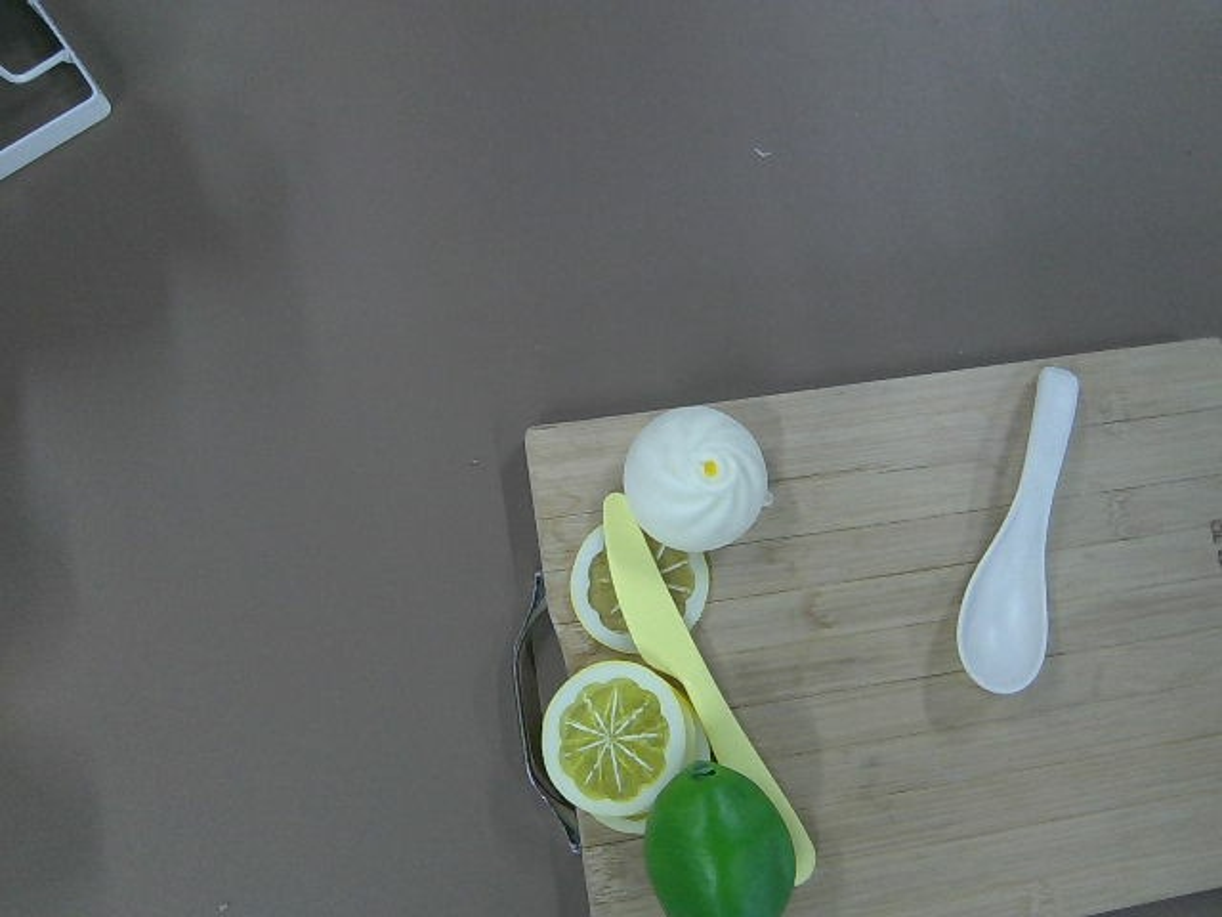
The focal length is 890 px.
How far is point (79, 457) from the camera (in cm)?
37.5
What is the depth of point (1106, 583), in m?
0.392
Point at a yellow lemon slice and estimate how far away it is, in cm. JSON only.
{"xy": [613, 721], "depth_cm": 34.7}
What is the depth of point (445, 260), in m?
0.402
